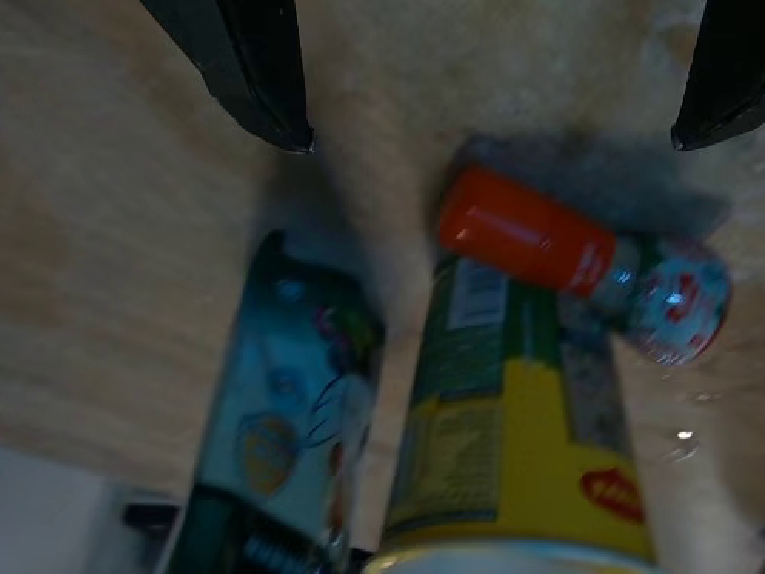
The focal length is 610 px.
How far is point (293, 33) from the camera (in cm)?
11.1
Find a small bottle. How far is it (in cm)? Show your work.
Position in the image: (661, 290)
Edge pixels: (454, 182), (720, 324)
Apparent size = √((720 - 454)² + (324 - 182)²) = 302 px
Real size ≈ 9.6 cm
Depth = focal length × real size / apparent size = 610 × 9.6 / 302 = 19.4 cm
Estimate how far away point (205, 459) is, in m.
0.174
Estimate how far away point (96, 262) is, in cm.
25.0
